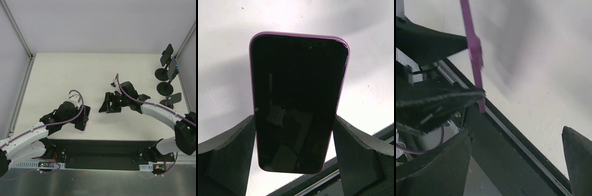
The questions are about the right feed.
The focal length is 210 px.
I'm aiming for the phone at pixel (473, 44): left or right from here?
Answer:
left
Estimate how much forward motion is left before the fingertips draw level with the phone at pixel (473, 44). Roughly is fine.
Answer:
7 cm
